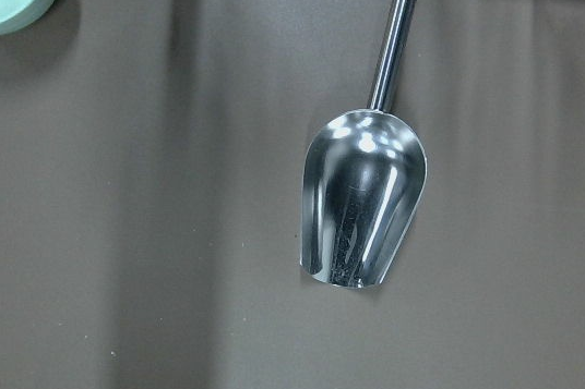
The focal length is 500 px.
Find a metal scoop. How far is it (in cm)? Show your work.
Position in the image: (363, 179)
Endpoints: (323, 128), (422, 147)
Apparent size = √((422 − 323)² + (147 − 128)²) = 101 px
True size ≈ 8.0 cm
Distance from the camera = focal length × true size / apparent size = 500 × 8.0 / 101 = 39.6 cm
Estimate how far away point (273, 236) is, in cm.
43.6
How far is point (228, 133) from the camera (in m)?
0.438
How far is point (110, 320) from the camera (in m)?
0.429
